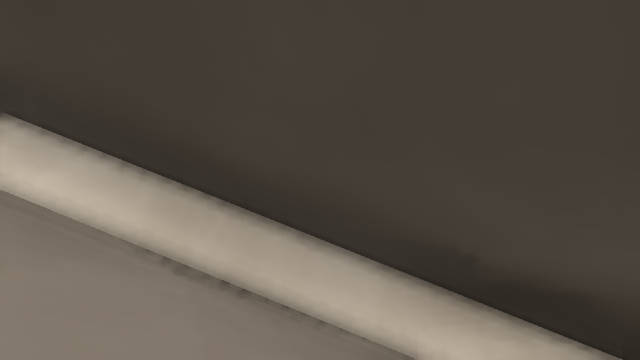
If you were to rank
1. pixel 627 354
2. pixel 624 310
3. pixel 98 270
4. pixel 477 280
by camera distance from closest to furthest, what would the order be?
1. pixel 98 270
2. pixel 624 310
3. pixel 477 280
4. pixel 627 354

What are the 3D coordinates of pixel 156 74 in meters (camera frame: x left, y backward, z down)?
(0.174, -0.260, -0.112)

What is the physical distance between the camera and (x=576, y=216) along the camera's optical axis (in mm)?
221

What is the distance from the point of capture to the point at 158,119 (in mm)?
359

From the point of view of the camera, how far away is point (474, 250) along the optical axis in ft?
1.205

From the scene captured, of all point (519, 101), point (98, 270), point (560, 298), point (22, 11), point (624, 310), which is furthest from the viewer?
point (560, 298)

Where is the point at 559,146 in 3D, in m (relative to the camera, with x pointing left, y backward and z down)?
(-0.162, -0.166, -0.023)

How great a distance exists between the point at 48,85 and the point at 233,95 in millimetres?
387

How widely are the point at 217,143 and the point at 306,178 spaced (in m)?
0.140

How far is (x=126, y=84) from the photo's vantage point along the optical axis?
0.990ft

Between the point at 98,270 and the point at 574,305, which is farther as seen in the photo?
the point at 574,305

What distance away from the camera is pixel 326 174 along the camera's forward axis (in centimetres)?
32.2

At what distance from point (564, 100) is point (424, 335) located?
64.5 cm

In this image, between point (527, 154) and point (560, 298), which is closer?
point (527, 154)

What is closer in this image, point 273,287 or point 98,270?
point 98,270

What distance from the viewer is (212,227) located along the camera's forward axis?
2.100ft

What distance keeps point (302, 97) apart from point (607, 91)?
0.616 ft

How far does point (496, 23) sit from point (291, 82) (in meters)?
0.137

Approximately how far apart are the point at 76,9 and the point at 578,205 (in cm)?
46.8

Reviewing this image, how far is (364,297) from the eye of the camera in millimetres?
622

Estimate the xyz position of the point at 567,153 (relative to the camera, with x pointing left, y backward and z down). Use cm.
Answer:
(-17.0, -16.9, -1.8)

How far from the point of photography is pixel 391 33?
14.1 cm

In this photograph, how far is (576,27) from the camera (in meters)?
0.111
